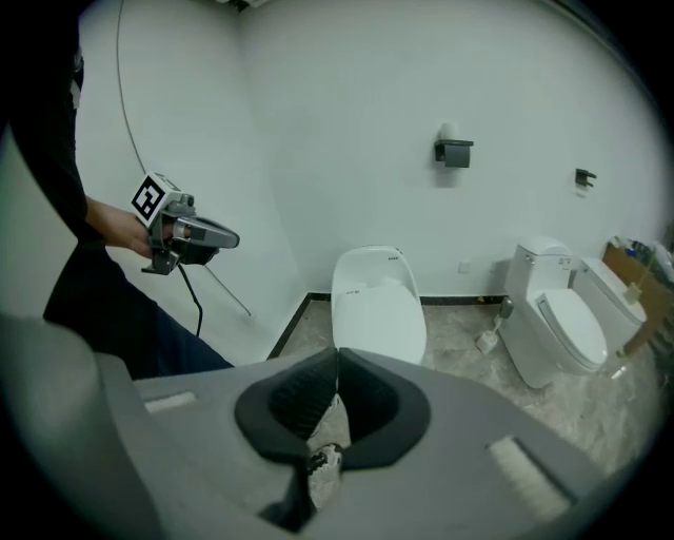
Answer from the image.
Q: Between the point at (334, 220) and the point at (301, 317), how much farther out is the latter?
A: 29.2 cm.
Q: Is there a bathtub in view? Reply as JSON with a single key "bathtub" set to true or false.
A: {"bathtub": false}
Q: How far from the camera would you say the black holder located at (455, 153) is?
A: 56.1 cm.
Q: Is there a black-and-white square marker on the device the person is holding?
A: Yes, there is.
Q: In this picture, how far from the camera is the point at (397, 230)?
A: 94.7 cm.
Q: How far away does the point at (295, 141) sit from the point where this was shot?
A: 80.8 cm.
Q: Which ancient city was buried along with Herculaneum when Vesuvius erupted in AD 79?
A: Pompeii
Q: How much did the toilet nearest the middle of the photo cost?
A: The photo doesn't show what that toilet cost, so I can't tell.
